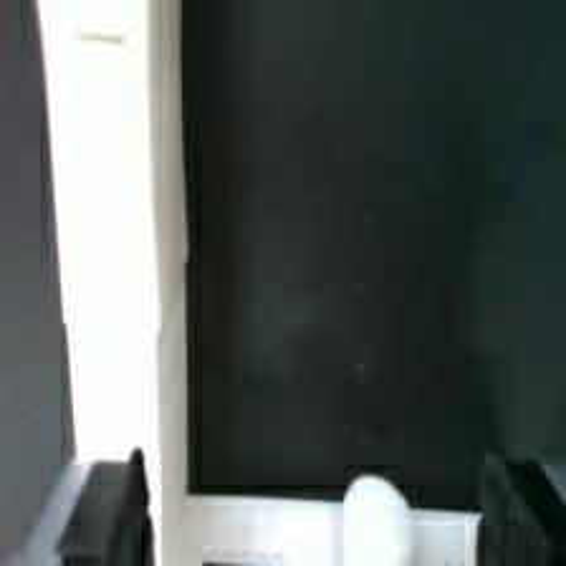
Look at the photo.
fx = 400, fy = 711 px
Is the surface at 380,392 nearer the camera than the surface at 152,403 is? Reply YES or NO.
NO
Can you tell how far the surface at 415,218 is from the camera? Round it.
Roughly 12 cm from the viewpoint.
Tell me the distance from the camera to the surface at 392,461. Round it.
Approximately 14 cm.
